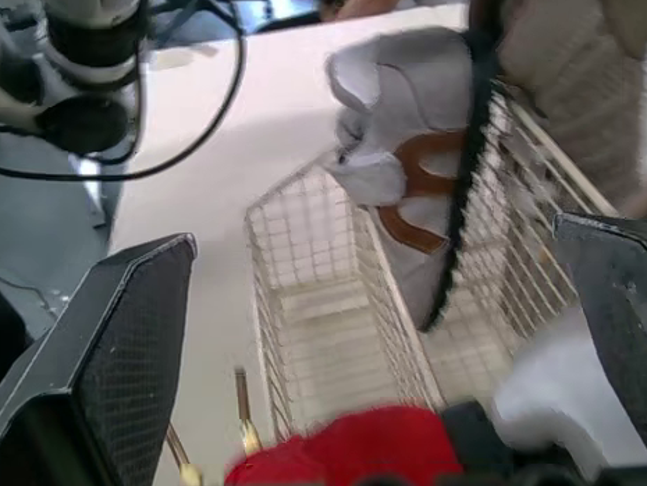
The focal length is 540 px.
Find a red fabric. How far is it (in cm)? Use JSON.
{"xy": [401, 442], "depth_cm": 13.0}
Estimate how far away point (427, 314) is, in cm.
29.7
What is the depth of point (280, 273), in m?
0.43
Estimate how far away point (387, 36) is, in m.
0.23
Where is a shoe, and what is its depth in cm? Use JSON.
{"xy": [413, 89], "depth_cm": 21.4}
